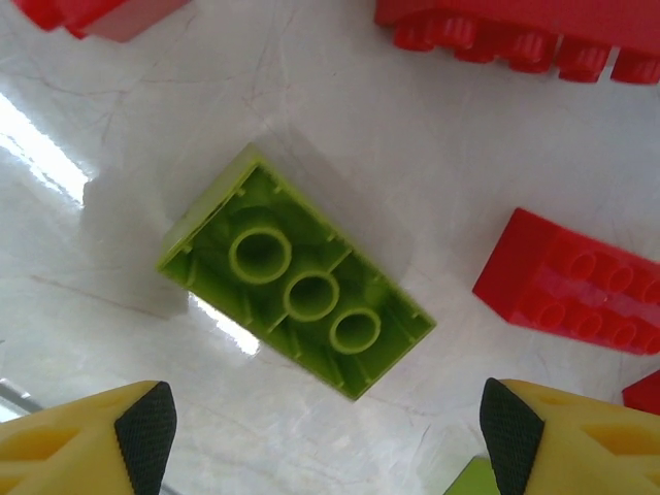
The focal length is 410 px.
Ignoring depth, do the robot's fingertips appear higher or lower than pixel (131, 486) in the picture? higher
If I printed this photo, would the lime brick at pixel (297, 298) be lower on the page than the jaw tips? no
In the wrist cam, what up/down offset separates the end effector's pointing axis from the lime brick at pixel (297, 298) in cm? up by 1.8
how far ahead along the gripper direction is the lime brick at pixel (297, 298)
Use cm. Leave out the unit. 1.6
